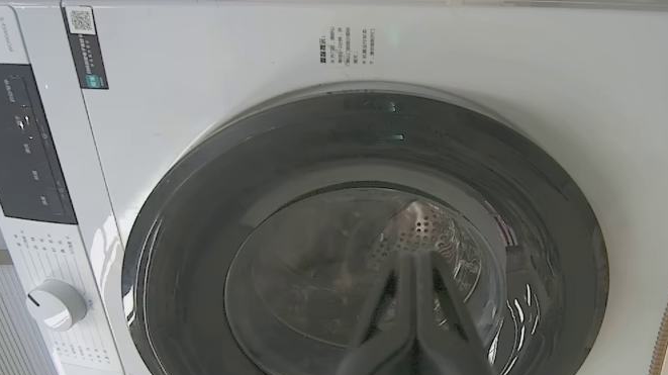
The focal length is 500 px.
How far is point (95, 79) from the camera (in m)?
0.40
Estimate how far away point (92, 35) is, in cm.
38.4
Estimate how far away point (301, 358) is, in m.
0.57
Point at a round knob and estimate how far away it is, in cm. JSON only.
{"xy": [57, 303], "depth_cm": 49.1}
